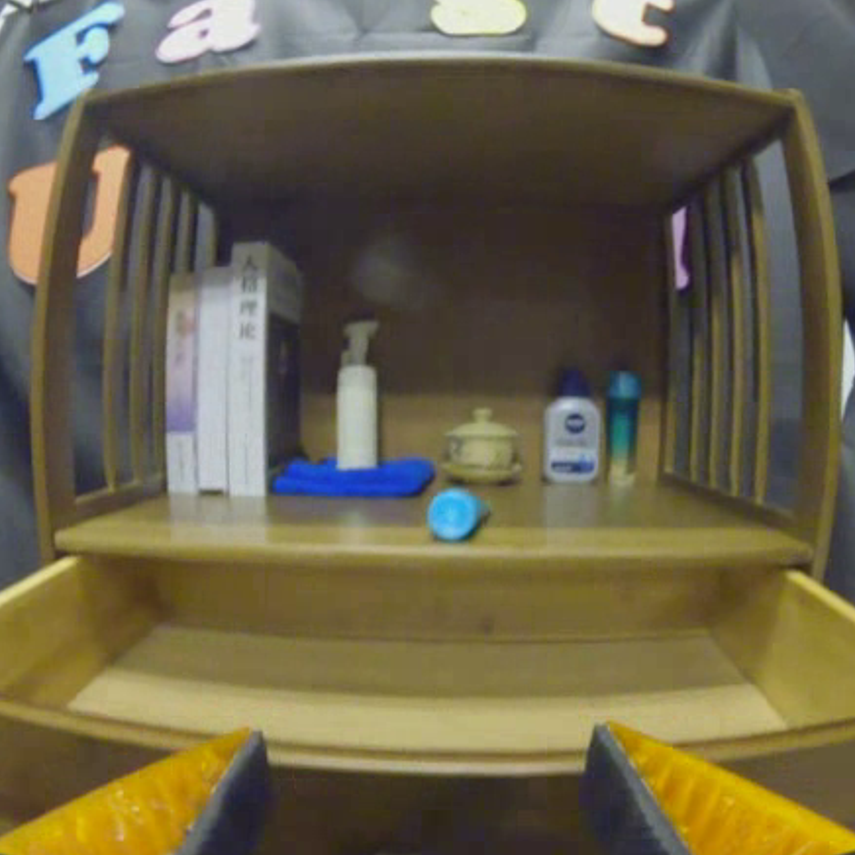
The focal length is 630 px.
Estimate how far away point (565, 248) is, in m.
0.69
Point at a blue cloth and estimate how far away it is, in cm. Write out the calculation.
Pixel: (399, 477)
Endpoints: (277, 476), (434, 476)
Span in the image = 434 - 277 = 157 px
True span: about 15.1 cm
Depth = focal length * true span / span in the image = 630 * 15.1 / 157 = 60.6 cm
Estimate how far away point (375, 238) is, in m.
0.69
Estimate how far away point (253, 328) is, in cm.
55.5
